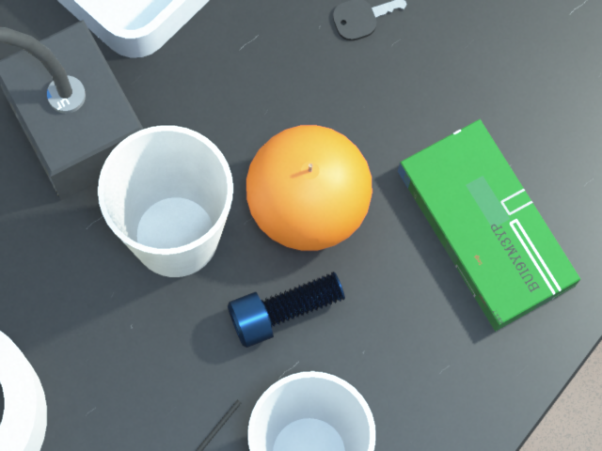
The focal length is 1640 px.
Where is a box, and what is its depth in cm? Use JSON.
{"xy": [488, 225], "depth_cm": 104.2}
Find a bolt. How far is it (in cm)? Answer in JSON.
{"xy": [280, 307], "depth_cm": 102.4}
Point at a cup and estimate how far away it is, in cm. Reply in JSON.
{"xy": [166, 197], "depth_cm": 106.0}
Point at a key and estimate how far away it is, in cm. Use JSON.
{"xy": [361, 17], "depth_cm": 109.9}
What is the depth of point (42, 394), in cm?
102.0
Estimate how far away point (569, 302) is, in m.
1.051
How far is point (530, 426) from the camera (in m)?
1.029
